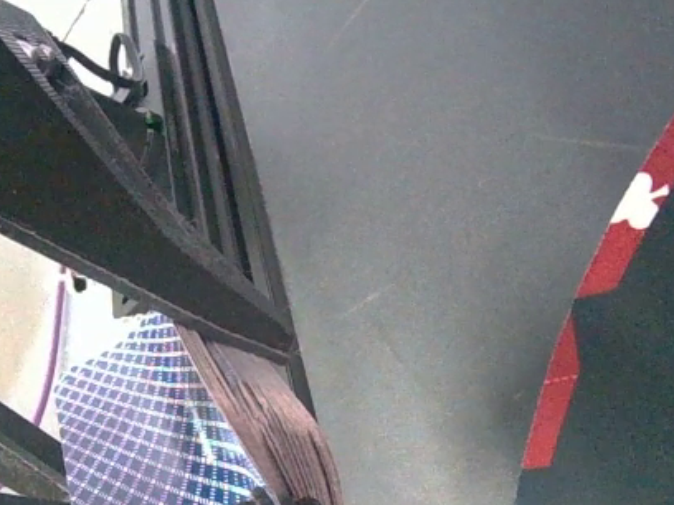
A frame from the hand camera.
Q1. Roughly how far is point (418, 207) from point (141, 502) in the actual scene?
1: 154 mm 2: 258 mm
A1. 1

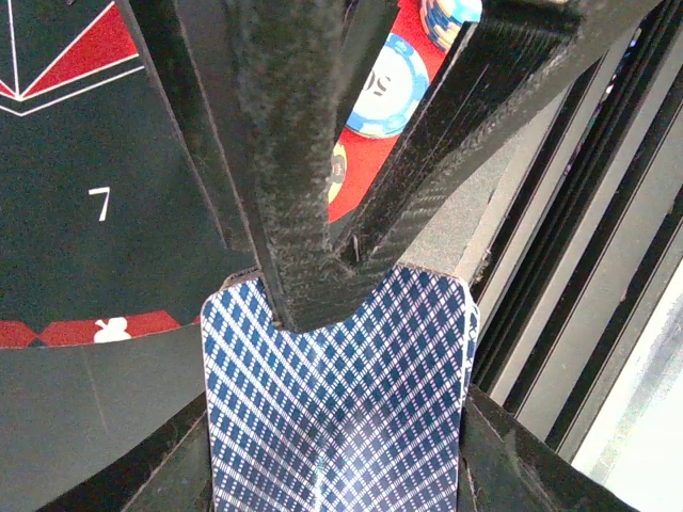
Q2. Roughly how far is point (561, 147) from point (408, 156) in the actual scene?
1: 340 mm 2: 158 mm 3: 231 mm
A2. 2

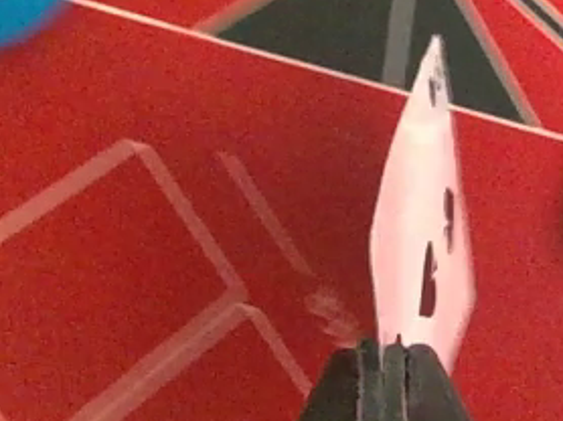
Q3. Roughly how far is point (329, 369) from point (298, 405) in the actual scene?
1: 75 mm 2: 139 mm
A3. 1

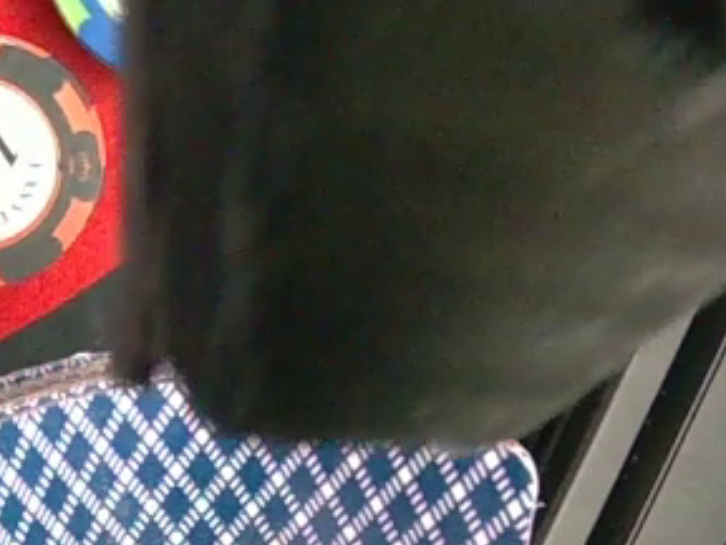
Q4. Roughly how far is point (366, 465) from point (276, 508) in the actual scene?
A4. 8 mm

